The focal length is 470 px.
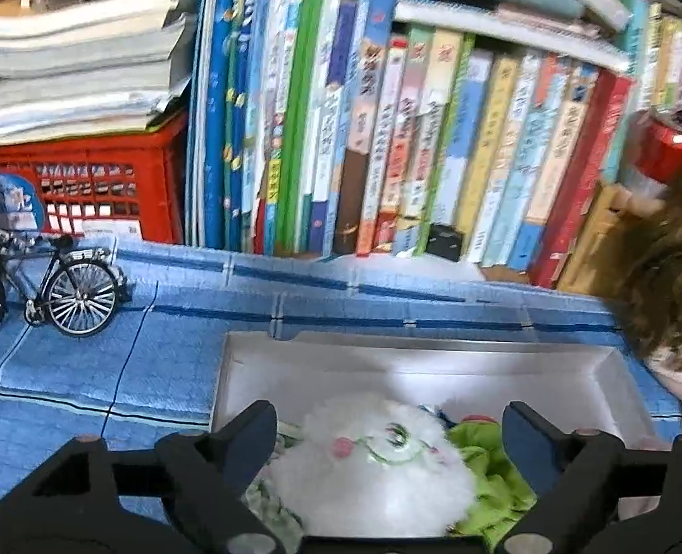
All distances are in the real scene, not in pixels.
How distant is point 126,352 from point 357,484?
8.78 inches

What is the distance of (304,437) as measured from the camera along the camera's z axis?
19.6 cm

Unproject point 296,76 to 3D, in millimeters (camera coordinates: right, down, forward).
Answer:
(-37, -153, 340)

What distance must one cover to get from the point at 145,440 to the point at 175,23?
0.275m

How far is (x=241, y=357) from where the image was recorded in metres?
0.303

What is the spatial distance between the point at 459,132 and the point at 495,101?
43 mm

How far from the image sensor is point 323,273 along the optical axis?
1.348ft

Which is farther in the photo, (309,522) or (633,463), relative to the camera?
(309,522)

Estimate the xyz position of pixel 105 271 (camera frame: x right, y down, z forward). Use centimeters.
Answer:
(-20.0, -0.6, 36.5)

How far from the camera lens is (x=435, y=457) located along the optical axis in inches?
7.88

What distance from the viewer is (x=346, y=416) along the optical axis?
0.200 meters

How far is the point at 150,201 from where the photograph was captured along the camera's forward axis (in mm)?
362

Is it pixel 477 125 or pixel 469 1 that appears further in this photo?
pixel 477 125

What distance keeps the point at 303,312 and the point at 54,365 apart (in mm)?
208

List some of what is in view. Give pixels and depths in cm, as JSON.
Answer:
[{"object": "miniature bicycle", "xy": [40, 294], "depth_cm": 33.9}, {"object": "fluffy white plush", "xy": [377, 466], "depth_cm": 18.8}]

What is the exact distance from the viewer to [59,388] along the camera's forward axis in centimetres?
29.2

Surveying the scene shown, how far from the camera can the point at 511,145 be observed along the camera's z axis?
397mm

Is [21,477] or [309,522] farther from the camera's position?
[21,477]
